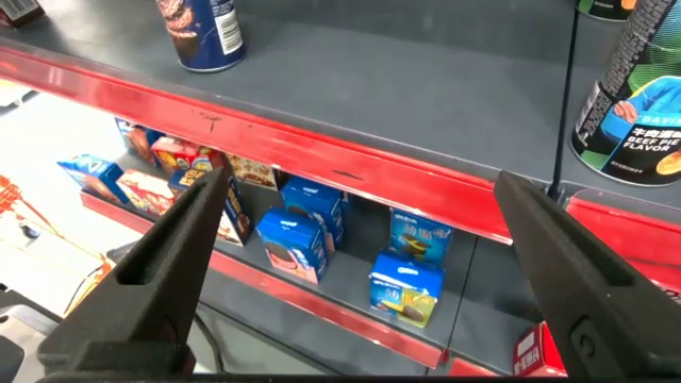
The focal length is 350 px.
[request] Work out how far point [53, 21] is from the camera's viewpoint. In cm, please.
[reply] about 41.5 cm
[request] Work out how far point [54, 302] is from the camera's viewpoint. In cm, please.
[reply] about 125.3 cm
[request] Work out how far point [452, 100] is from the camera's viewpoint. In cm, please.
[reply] about 28.2 cm
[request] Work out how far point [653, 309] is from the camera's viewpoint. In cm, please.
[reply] about 7.0 cm
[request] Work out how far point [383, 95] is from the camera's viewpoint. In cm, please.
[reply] about 29.2 cm
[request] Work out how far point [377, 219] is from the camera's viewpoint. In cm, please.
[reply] about 66.7 cm
